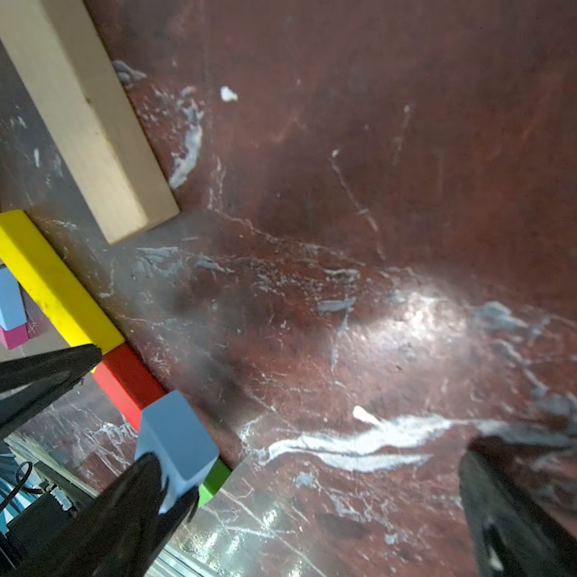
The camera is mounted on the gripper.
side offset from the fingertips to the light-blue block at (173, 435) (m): 0.048 left
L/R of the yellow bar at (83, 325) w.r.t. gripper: left
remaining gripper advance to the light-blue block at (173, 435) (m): 0.017
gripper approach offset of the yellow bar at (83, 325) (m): 0.080
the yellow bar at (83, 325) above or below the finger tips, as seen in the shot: above
